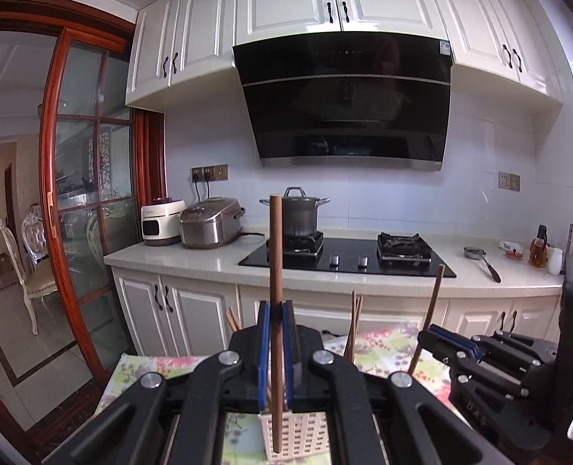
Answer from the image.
Question: Work out how far the point at [125, 329] is from the point at [74, 148]. In millimetres, please. Leave out the unit.
Answer: 1195

Question: Work out how far the point at [68, 155] is from the point at [243, 76]. In millimetres, please. Leave out the unit.
Answer: 989

Question: Work out how far the point at [344, 127] is from the point at [474, 366]. In millimetres, please. Leave out the unit.
Answer: 1084

Question: Check: the point at [125, 329] nearer than 600 millimeters to camera? Return a boolean.
Answer: False

Question: depth check: the point at [243, 76] vs the point at [474, 366], which is farther
Answer: point at [243, 76]

Question: Does the point at [344, 127] sit beyond the 800 millimeters mark from the camera? Return a boolean.
Answer: True

Question: How far is the point at [282, 116] from where the picture was taken, in millimetres? Leave out the unit.
Answer: 1057

Question: I want to know how far the point at [74, 148] is from the camera. In millimetres, please. Leave out the unit.
Answer: 940

